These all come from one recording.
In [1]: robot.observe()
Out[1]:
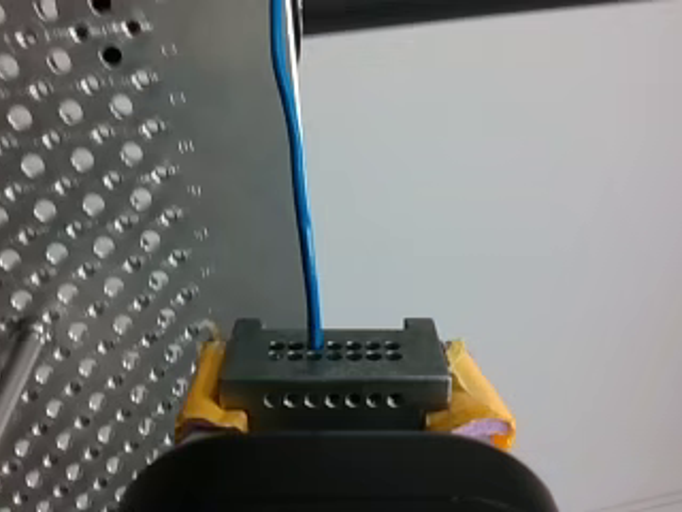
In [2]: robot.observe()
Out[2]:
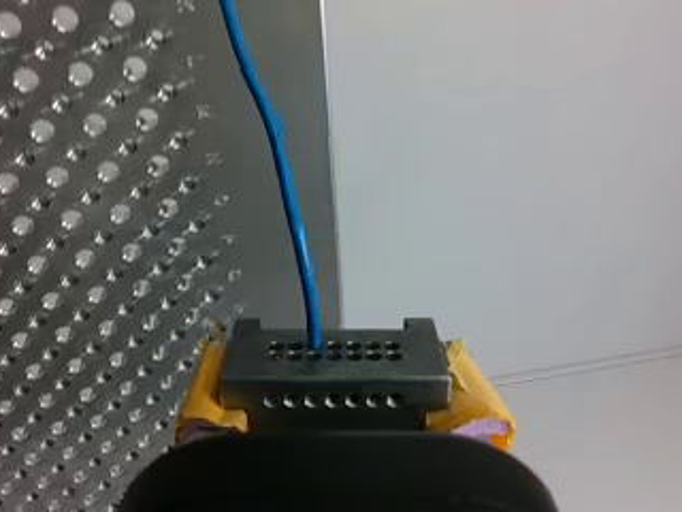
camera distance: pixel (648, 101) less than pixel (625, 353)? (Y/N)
Y
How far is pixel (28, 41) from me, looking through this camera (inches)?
around 9.1 in
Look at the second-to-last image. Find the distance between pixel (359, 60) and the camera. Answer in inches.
around 31.2 in
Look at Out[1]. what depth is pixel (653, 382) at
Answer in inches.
around 51.0 in
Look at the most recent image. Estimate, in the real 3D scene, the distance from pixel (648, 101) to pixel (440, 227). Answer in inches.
around 15.3 in
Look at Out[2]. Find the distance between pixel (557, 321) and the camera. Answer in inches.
around 50.8 in
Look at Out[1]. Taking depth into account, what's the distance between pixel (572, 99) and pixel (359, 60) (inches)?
around 14.9 in
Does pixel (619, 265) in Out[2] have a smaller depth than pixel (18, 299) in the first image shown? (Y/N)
N
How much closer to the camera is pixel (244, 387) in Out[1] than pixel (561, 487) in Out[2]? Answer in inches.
38.4 in
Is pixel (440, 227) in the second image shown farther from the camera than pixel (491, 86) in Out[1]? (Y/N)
Y
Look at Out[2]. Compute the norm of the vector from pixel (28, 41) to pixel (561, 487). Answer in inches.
around 42.9 in
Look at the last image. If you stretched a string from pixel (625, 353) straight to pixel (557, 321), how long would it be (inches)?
around 8.0 in
